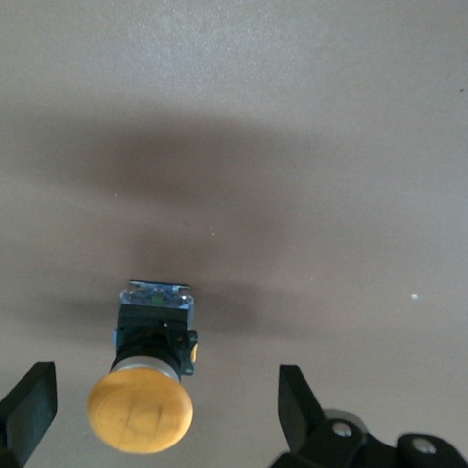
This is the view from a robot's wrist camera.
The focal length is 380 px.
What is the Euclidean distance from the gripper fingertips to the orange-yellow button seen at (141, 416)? 1.3 in
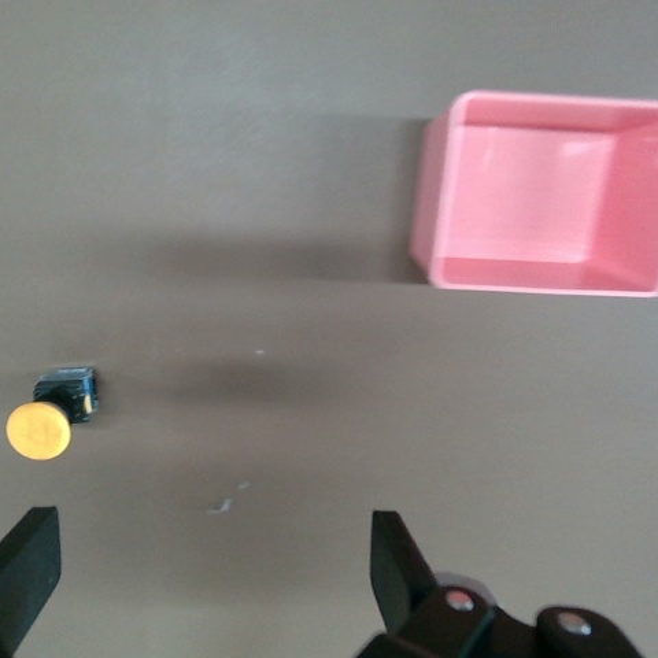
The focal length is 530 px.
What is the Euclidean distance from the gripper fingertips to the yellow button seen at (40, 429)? 7.9 in
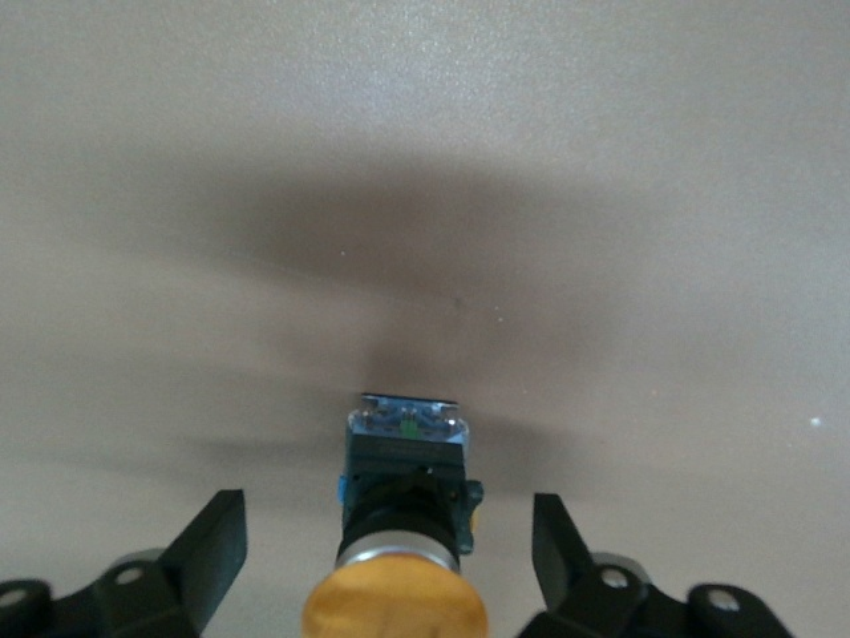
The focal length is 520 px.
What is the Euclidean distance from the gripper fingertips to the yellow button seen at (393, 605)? 2.7 in
